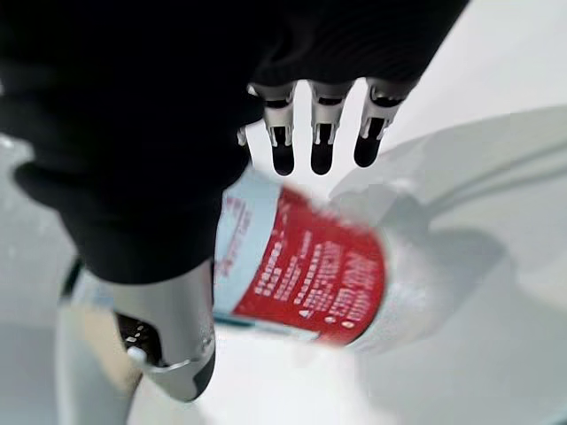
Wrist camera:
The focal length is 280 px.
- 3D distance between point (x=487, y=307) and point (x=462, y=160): 8.3 centimetres.
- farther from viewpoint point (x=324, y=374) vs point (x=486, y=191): Point (x=324, y=374).
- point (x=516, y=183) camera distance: 13.4 centimetres.
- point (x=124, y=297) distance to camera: 6.2 centimetres.
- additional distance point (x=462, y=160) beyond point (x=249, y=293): 6.9 centimetres.
